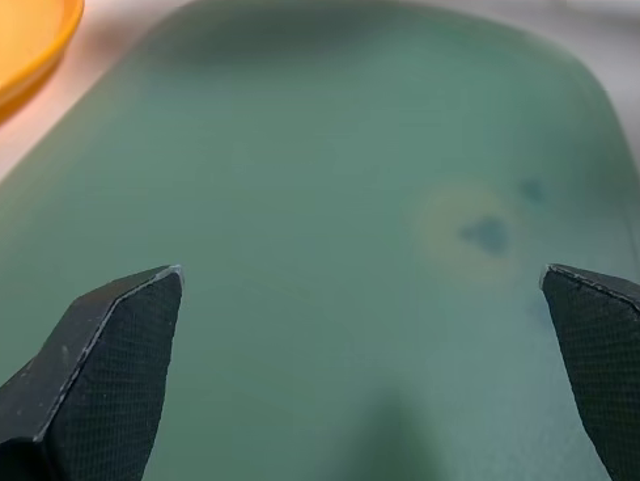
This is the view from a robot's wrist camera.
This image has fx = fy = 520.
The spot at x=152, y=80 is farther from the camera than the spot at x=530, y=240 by 4.7 cm.
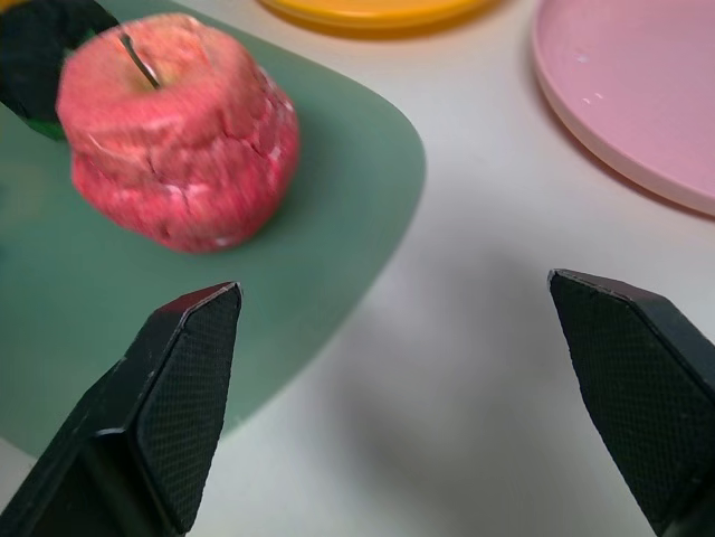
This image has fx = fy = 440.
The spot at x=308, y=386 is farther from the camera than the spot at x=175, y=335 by 8.1 cm.
